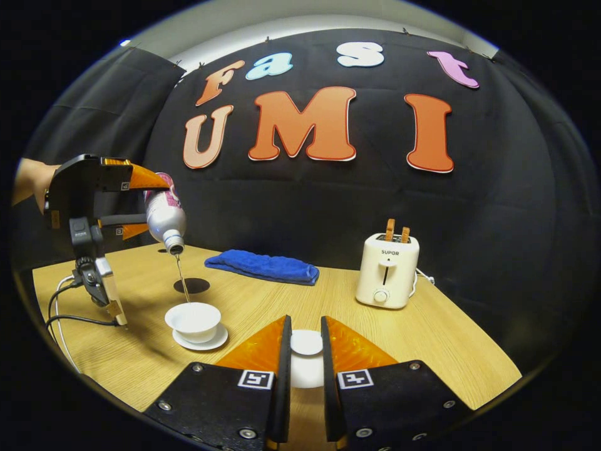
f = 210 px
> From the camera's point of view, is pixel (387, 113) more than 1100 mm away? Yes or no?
no
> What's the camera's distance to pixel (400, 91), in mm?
436 mm
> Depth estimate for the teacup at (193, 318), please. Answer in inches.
9.2 in
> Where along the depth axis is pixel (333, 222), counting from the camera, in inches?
24.4 in
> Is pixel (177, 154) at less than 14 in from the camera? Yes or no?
no
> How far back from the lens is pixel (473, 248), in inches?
17.3 in
